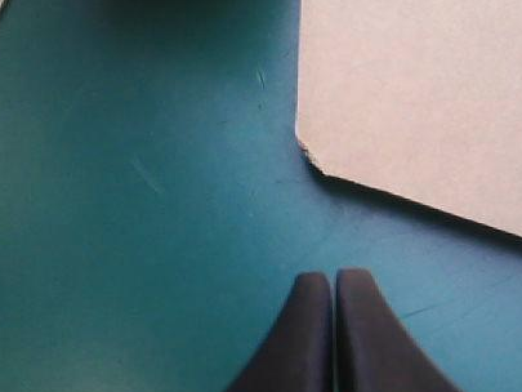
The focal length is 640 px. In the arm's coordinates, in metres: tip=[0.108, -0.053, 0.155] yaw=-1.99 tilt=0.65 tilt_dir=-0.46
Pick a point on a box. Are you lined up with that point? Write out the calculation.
Box: pixel (510, 53)
Spot straight below the gripper: (323, 326)
Gap right in the image: about 0.069 m
Gap up in the image: about 0.092 m
Image right, in the arm's axes = (cos(yaw), sin(yaw)) = (cos(-1.99), sin(-1.99)) = (-0.407, -0.913)
Image up, in the arm's axes = (-sin(yaw), cos(yaw)) = (0.913, -0.407)
Move = gap right * image right + gap up * image up = 0.069 * (-0.407, -0.913) + 0.092 * (0.913, -0.407) = (0.056, -0.100) m
New position = tip + move = (0.108, -0.053) + (0.056, -0.100) = (0.164, -0.153) m
Length of the move = sqrt(0.056^2 + (-0.100)^2) = 0.115 m
Lined up (within 0.02 m)? 0.115 >= 0.02, so no
